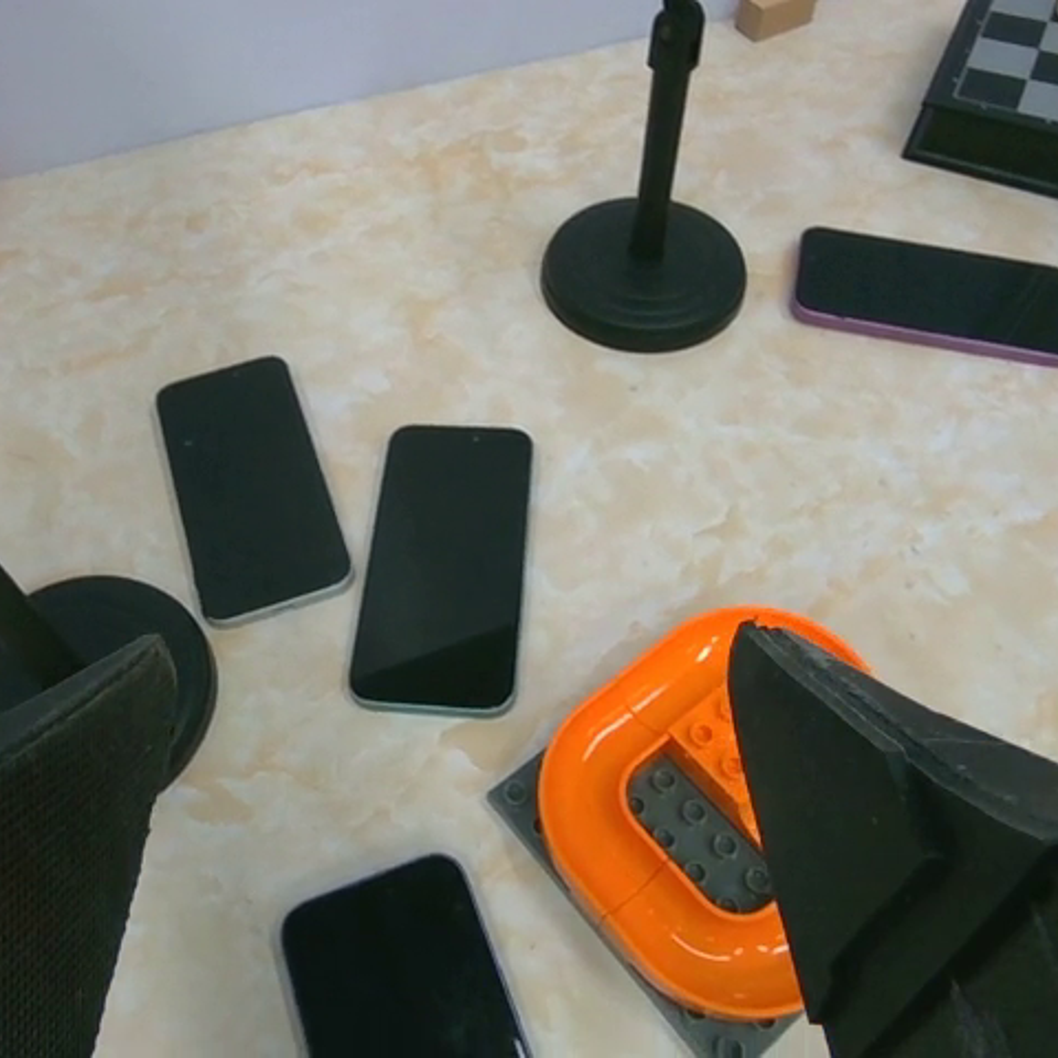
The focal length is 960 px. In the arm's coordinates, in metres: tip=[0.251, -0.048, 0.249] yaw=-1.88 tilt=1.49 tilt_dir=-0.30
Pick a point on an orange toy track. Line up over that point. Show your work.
Orange toy track: pixel (710, 953)
Spot straight below the gripper: (499, 963)
Error right in the picture ≈ 0.071 m
Error up in the picture ≈ -0.001 m
Picture right, in the arm's axes = (cos(yaw), sin(yaw)) = (cos(-1.88), sin(-1.88)) = (-0.304, -0.953)
Picture up, in the arm's axes = (-sin(yaw), cos(yaw)) = (0.953, -0.304)
Move = error right × picture right + error up × picture up = 0.071 × (-0.304, -0.953) + (-0.001) × (0.953, -0.304) = (-0.023, -0.067) m
Target = tip + move = (0.251, -0.048) + (-0.023, -0.067) = (0.228, -0.115) m
Distance to move = √((-0.023)² + (-0.067)²) = 0.071 m
Already lined up (within 0.02 m)? 0.071 ≥ 0.02, so no
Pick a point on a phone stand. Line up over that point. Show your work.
Phone stand: pixel (644, 263)
Spot straight below the gripper: (499, 963)
Error right in the picture ≈ 0.085 m
Error up in the picture ≈ 0.348 m
Picture right, in the arm's axes = (cos(yaw), sin(yaw)) = (cos(-1.88), sin(-1.88)) = (-0.304, -0.953)
Picture up, in the arm's axes = (-sin(yaw), cos(yaw)) = (0.953, -0.304)
Move = error right × picture right + error up × picture up = 0.085 × (-0.304, -0.953) + 0.348 × (0.953, -0.304) = (0.306, -0.187) m
Target = tip + move = (0.251, -0.048) + (0.306, -0.187) = (0.557, -0.235) m
Distance to move = √(0.306² + (-0.187)²) = 0.359 m
Already lined up (within 0.02 m)? 0.359 ≥ 0.02, so no
